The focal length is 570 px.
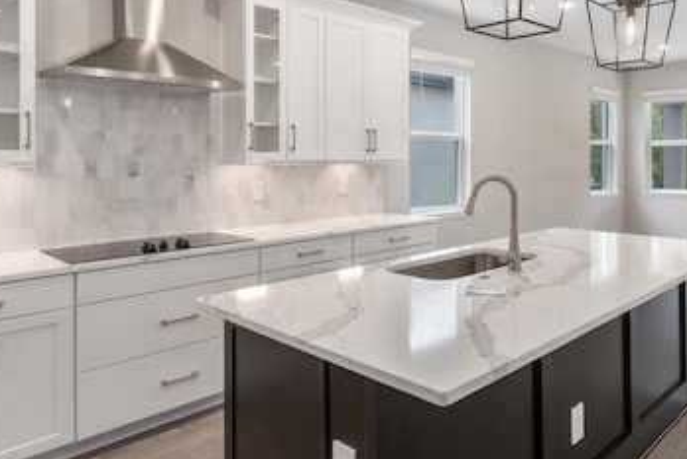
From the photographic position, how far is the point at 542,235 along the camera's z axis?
126 inches

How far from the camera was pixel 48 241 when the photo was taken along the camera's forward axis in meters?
3.23

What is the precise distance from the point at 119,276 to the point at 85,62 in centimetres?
103

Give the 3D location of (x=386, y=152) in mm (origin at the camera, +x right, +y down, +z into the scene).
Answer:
(332, -576, 4175)

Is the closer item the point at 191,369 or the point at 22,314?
the point at 22,314

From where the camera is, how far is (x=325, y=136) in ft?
12.5

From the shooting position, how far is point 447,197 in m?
5.34

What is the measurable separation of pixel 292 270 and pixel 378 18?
1.88m

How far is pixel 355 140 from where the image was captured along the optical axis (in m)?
3.96

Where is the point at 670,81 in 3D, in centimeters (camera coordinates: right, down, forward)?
(443, -199, 695)

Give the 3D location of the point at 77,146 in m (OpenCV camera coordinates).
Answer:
(-1.36, -0.46, 3.26)

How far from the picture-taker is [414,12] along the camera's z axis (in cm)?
474

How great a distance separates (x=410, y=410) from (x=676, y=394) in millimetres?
1976

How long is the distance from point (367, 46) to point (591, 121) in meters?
4.28

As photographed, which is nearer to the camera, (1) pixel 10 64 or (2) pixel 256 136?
(1) pixel 10 64

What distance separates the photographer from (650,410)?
101 inches

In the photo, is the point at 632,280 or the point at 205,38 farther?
the point at 205,38

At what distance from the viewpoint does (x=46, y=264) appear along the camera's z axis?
2.80 m

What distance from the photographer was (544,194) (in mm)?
6185

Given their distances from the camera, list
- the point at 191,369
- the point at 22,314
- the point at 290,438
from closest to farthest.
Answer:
the point at 290,438 → the point at 22,314 → the point at 191,369

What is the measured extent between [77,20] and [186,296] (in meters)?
1.55

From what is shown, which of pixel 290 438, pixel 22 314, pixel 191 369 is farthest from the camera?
pixel 191 369

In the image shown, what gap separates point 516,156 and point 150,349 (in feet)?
13.4
